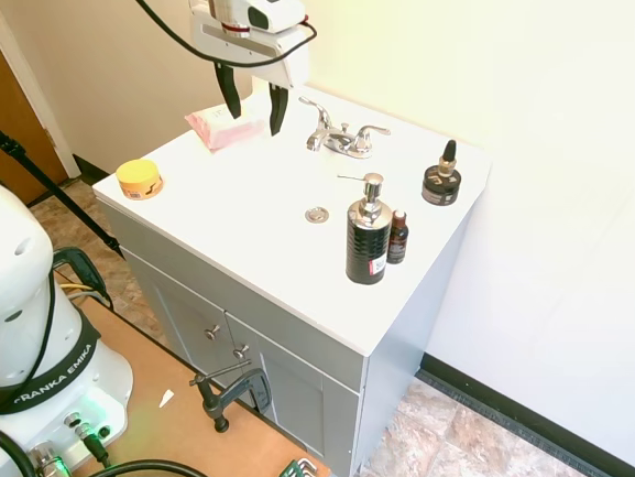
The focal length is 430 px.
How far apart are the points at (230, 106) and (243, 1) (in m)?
0.20
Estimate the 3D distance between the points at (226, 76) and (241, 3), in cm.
15.0
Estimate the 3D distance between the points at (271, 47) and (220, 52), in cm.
10.3
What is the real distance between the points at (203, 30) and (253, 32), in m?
0.11
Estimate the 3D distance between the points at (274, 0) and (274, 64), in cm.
7.9
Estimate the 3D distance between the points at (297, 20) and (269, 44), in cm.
5.1
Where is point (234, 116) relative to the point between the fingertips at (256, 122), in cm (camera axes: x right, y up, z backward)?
-3.8, 1.3, -0.6
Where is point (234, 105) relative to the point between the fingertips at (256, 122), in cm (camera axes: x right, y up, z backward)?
-3.5, 2.8, 0.5
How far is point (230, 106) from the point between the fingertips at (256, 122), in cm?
5.0
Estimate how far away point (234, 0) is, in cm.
54.5
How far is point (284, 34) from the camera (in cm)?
55.9
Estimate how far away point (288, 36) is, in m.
0.56
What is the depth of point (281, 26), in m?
0.55
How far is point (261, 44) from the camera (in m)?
0.59
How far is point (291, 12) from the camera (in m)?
0.55
